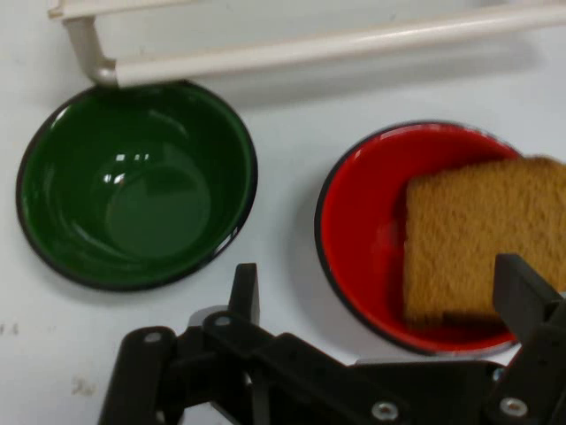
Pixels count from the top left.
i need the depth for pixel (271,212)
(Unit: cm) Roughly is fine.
41 cm
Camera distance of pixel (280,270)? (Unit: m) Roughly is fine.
0.39 m
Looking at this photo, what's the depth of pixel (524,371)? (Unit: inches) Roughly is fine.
4 in
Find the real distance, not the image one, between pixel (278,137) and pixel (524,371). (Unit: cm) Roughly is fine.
35 cm
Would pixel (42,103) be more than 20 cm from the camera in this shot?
yep
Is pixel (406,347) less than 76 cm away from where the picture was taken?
yep
